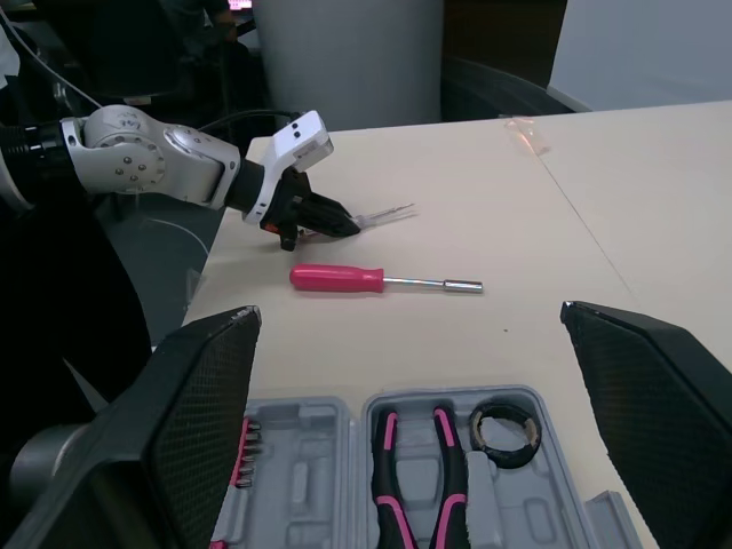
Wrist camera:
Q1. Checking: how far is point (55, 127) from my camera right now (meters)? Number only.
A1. 0.332

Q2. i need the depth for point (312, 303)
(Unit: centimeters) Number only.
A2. 41.5

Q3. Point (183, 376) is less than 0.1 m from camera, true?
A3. Yes.

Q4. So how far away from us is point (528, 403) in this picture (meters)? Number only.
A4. 0.292

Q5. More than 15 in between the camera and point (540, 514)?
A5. No.

